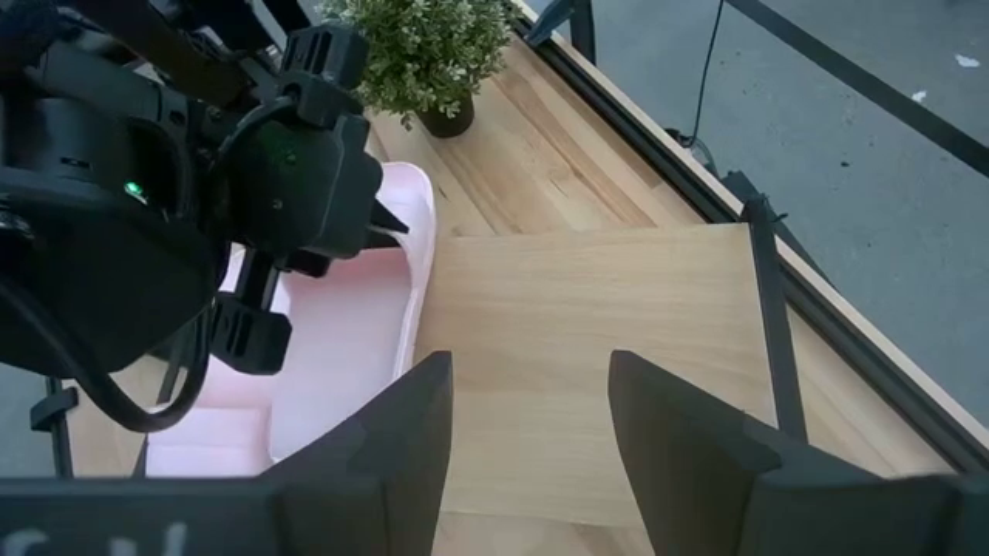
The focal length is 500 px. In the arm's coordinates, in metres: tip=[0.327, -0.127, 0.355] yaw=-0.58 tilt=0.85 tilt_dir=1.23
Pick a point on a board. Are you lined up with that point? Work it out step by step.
Board: pixel (601, 309)
Where the gripper would land if lowered vertically: (605, 471)
Error right in the image ≈ 0.007 m
Error up in the image ≈ 0.105 m
Image right, in the arm's axes = (cos(yaw), sin(yaw)) = (cos(-0.58), sin(-0.58)) = (0.836, -0.548)
Image up, in the arm's axes = (-sin(yaw), cos(yaw)) = (0.548, 0.836)
Move = error right · image right + error up · image up = 0.007 · (0.836, -0.548) + 0.105 · (0.548, 0.836) = (0.063, 0.084) m
Goal = tip + move = (0.327, -0.127) + (0.063, 0.084) = (0.390, -0.043) m
Distance to move = √(0.063² + 0.084²) = 0.105 m
Lined up (within 0.02 m)? 0.105 ≥ 0.02, so no
